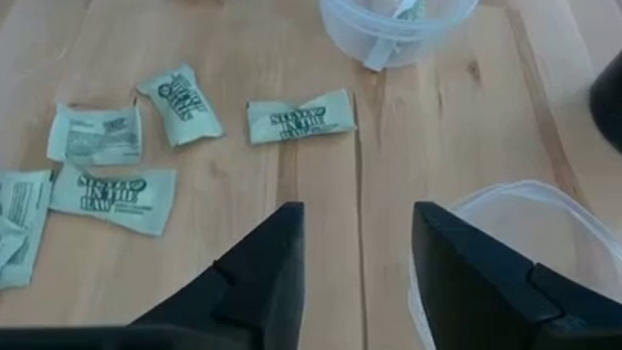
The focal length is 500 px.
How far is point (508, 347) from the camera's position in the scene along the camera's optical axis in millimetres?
66

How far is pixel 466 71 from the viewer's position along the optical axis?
0.33m

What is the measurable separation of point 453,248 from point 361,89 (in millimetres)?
236

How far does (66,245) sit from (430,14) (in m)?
0.27

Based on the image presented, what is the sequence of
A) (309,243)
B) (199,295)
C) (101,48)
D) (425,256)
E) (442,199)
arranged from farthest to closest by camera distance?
(101,48) > (442,199) > (309,243) > (425,256) > (199,295)

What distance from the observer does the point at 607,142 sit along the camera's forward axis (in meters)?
0.31

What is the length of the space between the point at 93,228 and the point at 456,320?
20.9 cm

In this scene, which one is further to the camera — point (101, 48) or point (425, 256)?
point (101, 48)

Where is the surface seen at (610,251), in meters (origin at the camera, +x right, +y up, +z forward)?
(0.164, -0.042, 0.270)

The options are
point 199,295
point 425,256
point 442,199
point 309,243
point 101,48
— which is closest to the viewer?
point 199,295

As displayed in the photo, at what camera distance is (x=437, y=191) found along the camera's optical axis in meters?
0.28

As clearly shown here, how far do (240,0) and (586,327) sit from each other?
12.76 inches

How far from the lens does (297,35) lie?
328 millimetres

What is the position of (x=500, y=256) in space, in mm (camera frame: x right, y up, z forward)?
(30, -13, 79)

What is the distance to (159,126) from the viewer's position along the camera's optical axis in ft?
0.92

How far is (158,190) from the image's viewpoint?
259 millimetres

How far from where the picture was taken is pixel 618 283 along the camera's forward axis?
0.26m

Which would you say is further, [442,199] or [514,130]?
[514,130]

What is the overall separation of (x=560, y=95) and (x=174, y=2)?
26.7 cm

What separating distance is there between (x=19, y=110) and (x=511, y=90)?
29.9 centimetres

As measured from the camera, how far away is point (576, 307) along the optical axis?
62 millimetres

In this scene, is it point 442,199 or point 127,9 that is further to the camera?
point 127,9

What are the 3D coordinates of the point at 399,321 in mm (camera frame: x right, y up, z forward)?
(42, -69, 239)
